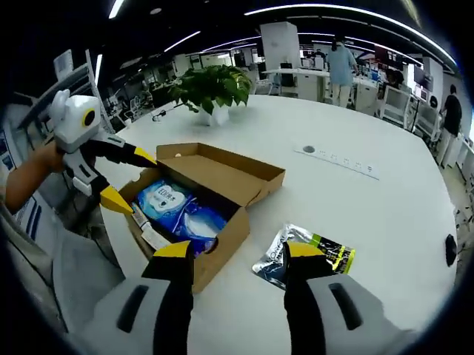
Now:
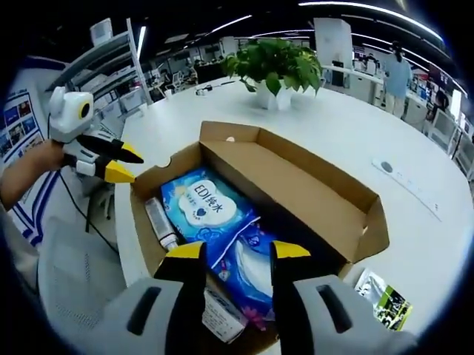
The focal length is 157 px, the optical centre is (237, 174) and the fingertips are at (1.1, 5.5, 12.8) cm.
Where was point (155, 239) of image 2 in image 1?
[138, 228]
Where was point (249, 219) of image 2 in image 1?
[189, 200]
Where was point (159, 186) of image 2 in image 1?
[135, 195]
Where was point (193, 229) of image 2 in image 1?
[160, 214]
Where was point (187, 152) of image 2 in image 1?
[150, 169]
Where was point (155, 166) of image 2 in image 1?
[130, 181]
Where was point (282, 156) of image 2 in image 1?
[216, 160]
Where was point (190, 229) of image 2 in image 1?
[158, 215]
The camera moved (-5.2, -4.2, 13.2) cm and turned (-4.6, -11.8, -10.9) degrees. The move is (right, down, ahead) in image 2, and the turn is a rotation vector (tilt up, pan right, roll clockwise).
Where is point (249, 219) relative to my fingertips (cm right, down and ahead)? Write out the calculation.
Match in image 1: (189, 200)
Lens distortion: small
With the camera's turn undone = (189, 200) rotated by (4.6, 11.8, 10.9) degrees = (220, 180)
Disparity in y = 180 - 219 = -39 px
Pixels from centre = 180 - 174 = 6 px
Depth = (focal length * move down - pixels from centre * move ahead) / disparity = (157 * (-4.2) - 6 * 13.2) / (-39) = (-659.4 - 79.2) / (-39) = -738.6 / (-39) = 18.9 cm
Right of the camera ≈ 1.4 cm
Down from the camera ≈ 5.6 cm
From the fingertips = (right, down, depth) - fingertips = (1.4, 5.6, 18.9) - (1.1, 5.5, 12.8) = (0.3, 0.1, 6.1) cm
Would the fingertips close on that exact spot? no
